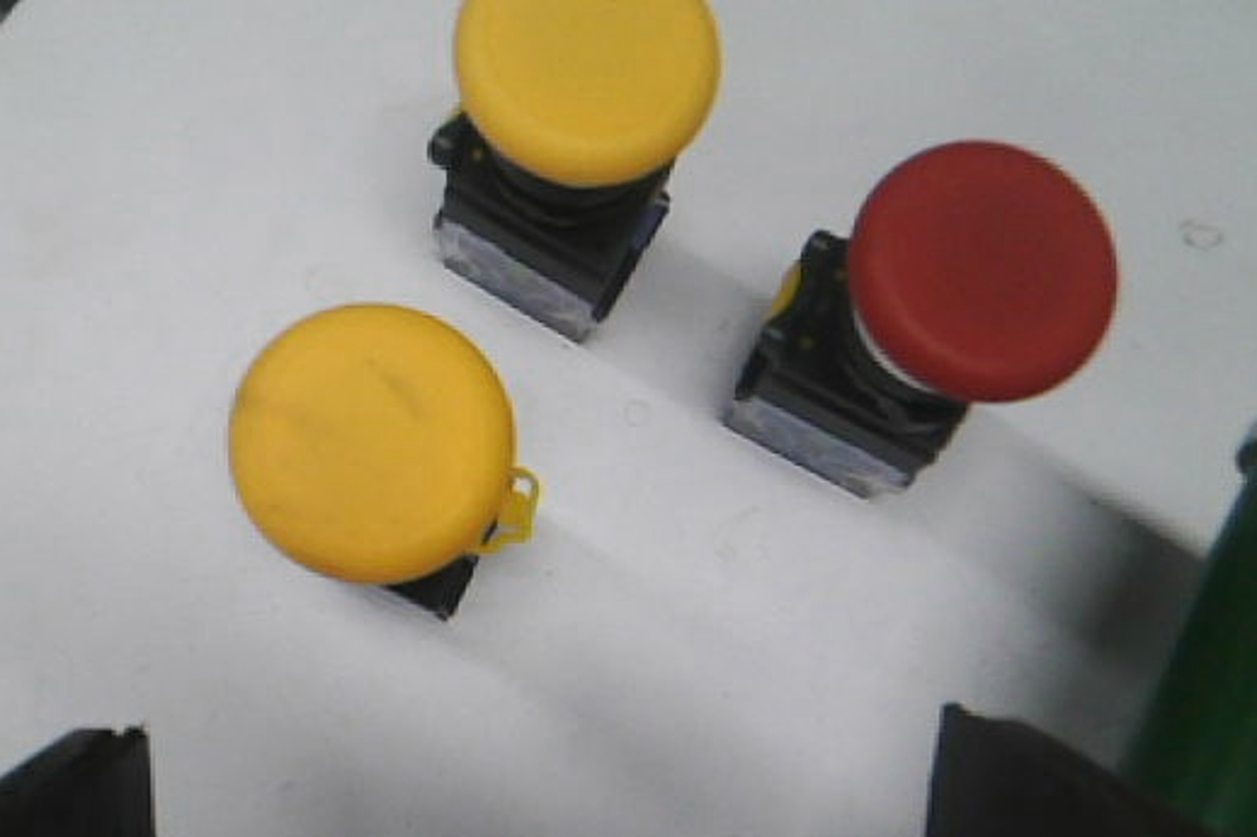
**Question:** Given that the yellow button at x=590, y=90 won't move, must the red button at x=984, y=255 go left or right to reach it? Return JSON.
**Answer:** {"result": "left"}

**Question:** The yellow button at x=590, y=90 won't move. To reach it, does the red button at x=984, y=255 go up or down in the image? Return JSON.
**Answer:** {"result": "up"}

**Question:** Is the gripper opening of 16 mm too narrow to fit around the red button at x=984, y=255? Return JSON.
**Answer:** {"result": true}

